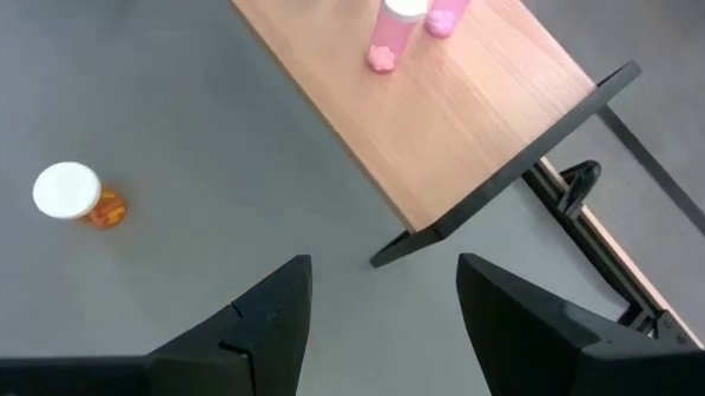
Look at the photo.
Prompt: Please find the distance between the bottle seen at (x=391, y=19) and the gripper's fingertips.
Response: 17.8cm

Prompt: Work out how far the white cap seen at (x=67, y=184) is from the camera's viewpoint.
Response: 30.2cm

Prompt: The white cap seen at (x=67, y=184) — left of the gripper or not? True or false?
Response: True

